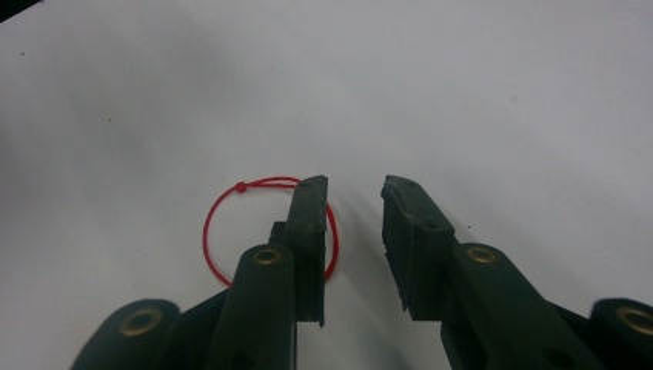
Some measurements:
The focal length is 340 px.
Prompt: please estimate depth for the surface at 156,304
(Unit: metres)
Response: 0.061 m

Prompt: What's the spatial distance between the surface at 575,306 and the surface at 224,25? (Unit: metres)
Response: 0.198 m

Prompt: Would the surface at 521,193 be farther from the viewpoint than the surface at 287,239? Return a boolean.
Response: True

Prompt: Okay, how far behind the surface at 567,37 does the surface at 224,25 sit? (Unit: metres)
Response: 0.035 m

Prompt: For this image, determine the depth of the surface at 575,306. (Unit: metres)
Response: 0.106 m

